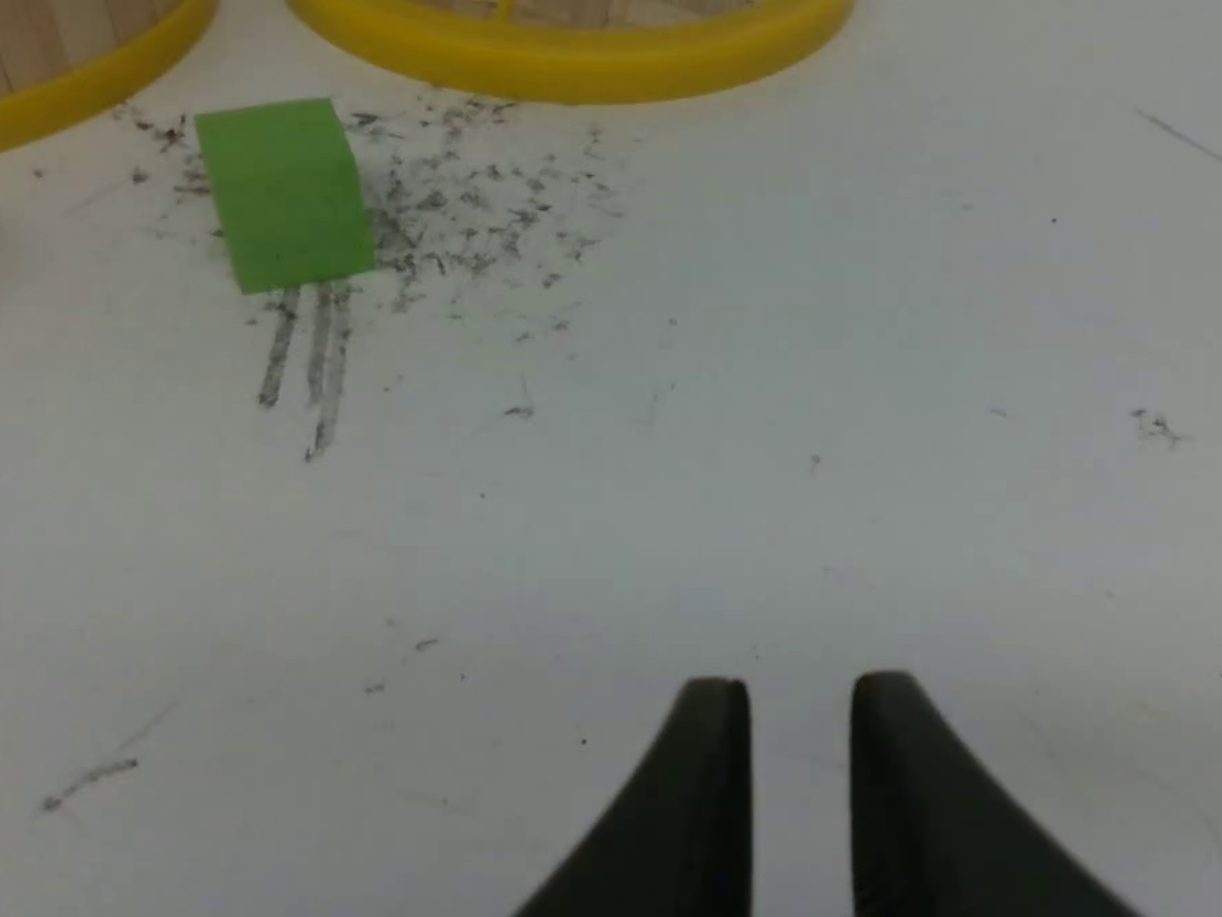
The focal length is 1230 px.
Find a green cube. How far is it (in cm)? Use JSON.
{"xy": [282, 171], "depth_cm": 30.8}
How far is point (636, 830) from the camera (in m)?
0.087
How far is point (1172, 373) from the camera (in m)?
0.333
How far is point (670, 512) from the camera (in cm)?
28.4
